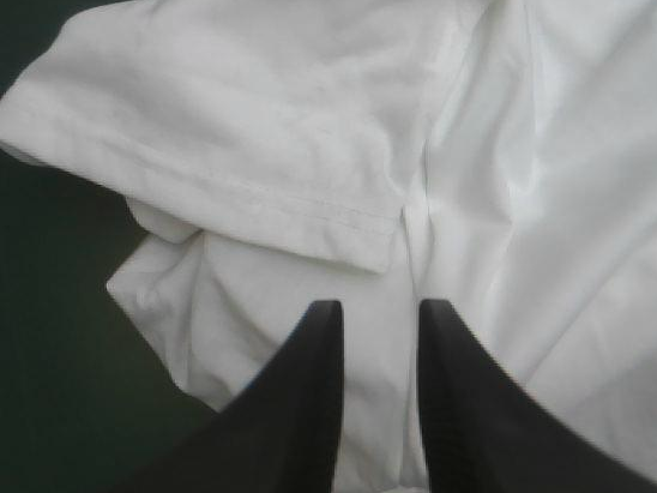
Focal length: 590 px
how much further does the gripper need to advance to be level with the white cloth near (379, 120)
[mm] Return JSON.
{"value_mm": 127}
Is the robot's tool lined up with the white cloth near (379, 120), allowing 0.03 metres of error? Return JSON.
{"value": true}
